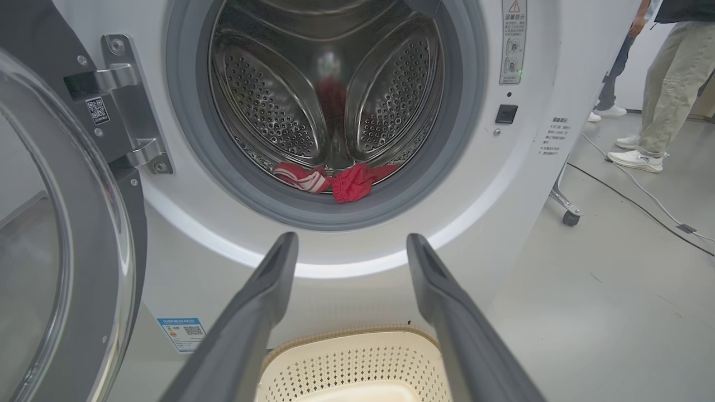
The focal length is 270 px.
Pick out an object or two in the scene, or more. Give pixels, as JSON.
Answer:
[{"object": "person", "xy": [665, 84]}]

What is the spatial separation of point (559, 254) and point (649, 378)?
0.345 meters

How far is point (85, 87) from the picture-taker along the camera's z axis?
0.653 ft

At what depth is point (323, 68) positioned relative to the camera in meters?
0.564

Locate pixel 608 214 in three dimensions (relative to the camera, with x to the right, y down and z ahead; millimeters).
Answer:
(921, 66, 964)

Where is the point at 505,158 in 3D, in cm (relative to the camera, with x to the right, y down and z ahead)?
(18.1, -4.6, 32.9)

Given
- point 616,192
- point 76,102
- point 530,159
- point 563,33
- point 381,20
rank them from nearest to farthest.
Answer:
point 76,102 → point 563,33 → point 530,159 → point 381,20 → point 616,192

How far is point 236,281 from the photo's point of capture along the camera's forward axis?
0.379 metres

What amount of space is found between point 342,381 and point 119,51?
0.535 m

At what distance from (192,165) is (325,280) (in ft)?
0.761

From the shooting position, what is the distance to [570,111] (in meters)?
0.284

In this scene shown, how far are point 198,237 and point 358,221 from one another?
7.95 inches

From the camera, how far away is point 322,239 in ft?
1.240

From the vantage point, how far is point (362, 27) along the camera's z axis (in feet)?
1.600

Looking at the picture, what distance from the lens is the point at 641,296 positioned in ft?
2.216

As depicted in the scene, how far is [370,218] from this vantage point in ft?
1.204

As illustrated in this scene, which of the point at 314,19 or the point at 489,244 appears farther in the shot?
the point at 314,19

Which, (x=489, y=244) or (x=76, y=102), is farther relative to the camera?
(x=489, y=244)
